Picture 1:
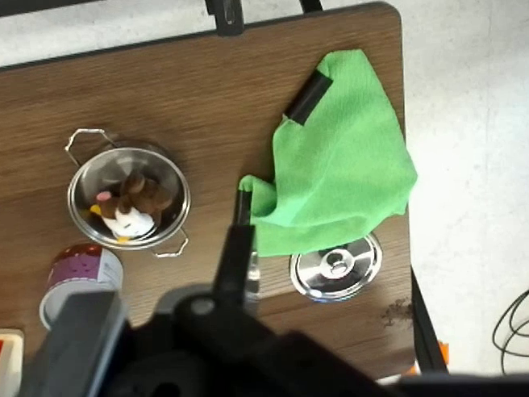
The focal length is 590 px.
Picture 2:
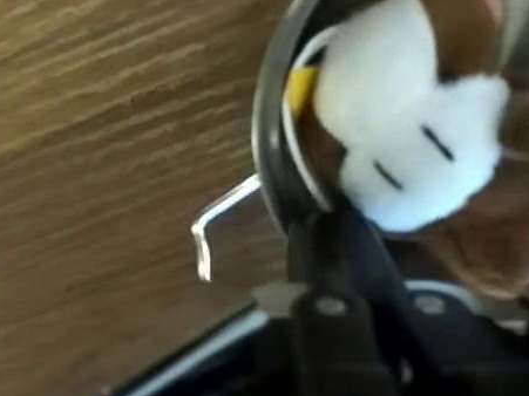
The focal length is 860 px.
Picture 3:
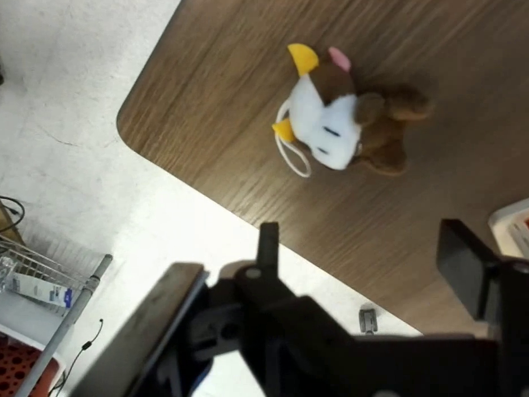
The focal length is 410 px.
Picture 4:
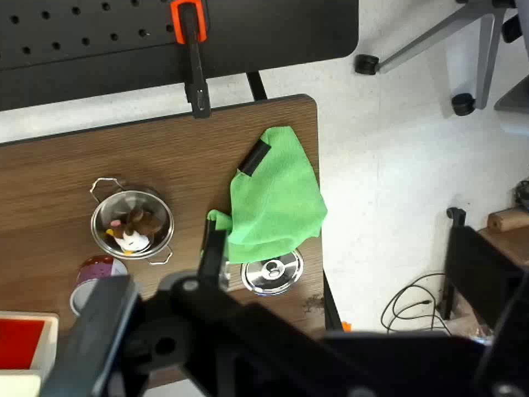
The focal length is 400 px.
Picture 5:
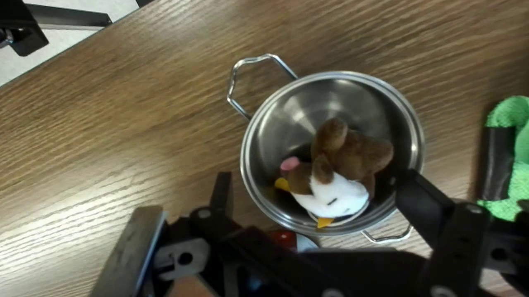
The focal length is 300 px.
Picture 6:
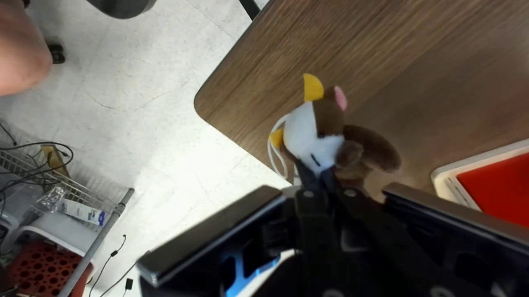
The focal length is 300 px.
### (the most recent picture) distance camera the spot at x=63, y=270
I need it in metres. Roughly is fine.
about 1.12 metres

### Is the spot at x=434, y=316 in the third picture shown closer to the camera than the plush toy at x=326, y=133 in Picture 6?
no

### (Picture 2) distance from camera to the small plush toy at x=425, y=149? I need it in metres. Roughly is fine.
about 0.15 metres

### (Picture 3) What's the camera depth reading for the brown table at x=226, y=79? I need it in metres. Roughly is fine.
about 0.21 metres

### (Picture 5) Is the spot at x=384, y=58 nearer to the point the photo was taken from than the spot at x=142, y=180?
yes

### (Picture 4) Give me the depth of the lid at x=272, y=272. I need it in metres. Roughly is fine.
about 0.61 metres

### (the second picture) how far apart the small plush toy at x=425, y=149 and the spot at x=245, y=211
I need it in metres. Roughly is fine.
about 0.06 metres

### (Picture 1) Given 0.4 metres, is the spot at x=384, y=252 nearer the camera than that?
no

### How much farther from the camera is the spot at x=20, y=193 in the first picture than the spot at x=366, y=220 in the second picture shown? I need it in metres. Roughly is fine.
0.37 metres

